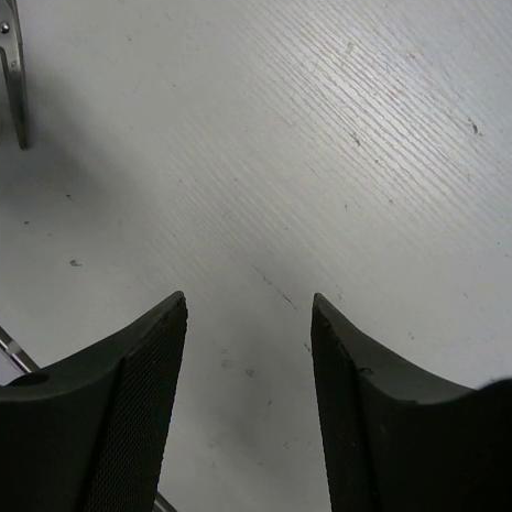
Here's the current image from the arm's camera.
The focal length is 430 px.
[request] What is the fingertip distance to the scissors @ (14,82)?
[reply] 22.1 centimeters.
